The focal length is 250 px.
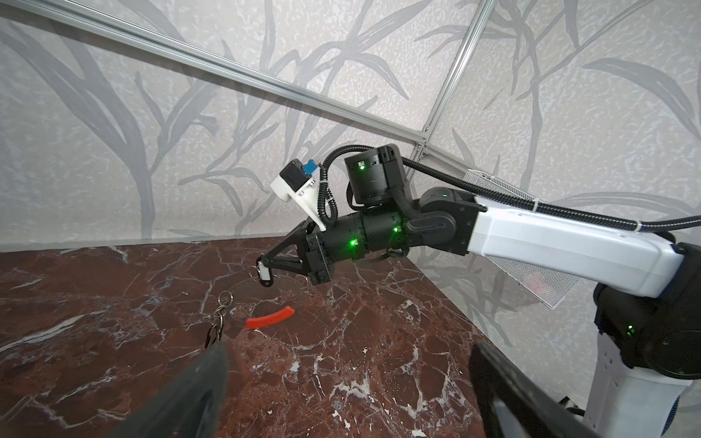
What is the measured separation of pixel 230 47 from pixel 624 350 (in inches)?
29.34

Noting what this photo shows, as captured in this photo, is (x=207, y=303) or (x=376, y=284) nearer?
(x=207, y=303)

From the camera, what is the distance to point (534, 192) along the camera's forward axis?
68.5cm

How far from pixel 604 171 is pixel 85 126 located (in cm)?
108.6

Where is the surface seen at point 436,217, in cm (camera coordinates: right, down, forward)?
(9.7, -0.1, 27.5)

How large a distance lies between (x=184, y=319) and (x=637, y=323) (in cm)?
63.8

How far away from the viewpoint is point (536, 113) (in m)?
0.682

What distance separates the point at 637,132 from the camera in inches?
21.36

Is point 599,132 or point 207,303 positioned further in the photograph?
point 599,132

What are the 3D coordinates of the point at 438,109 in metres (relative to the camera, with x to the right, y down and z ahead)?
(0.318, -0.362, 0.880)

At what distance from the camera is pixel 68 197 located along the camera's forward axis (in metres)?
0.474

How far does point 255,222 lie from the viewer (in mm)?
736

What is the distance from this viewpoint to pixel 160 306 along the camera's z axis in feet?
1.483

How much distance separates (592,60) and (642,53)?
0.081 metres

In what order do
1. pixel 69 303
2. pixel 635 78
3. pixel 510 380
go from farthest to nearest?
pixel 635 78, pixel 69 303, pixel 510 380

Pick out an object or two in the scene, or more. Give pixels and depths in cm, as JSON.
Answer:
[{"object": "tabletop", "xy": [341, 360], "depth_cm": 49.2}, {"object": "held key", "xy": [264, 274], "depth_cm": 36.6}]

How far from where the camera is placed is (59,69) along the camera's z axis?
0.390 m

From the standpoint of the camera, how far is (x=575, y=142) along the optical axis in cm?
62.0
